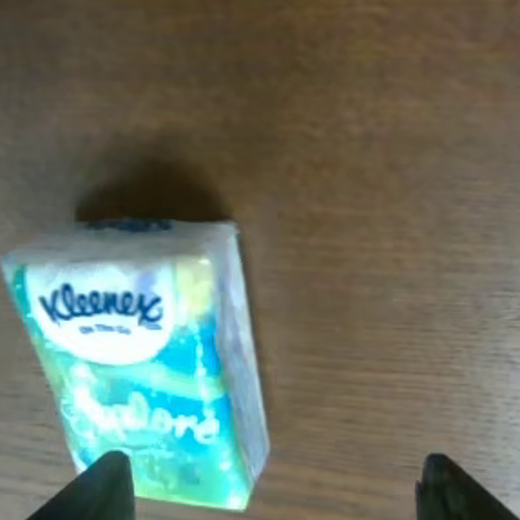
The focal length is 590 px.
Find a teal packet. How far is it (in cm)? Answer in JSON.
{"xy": [125, 287], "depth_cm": 12.8}
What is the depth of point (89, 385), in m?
0.141
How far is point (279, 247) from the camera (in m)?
0.150
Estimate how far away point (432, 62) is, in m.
0.123
